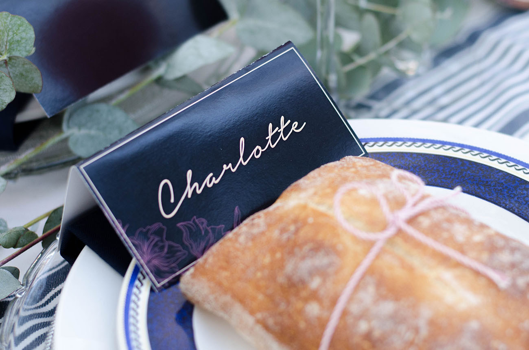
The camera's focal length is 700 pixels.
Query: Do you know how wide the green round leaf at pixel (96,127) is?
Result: 26 mm
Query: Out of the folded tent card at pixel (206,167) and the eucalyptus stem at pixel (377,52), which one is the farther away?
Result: The eucalyptus stem
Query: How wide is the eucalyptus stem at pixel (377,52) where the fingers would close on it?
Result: 3 mm
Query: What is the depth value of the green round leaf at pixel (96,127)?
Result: 291 mm
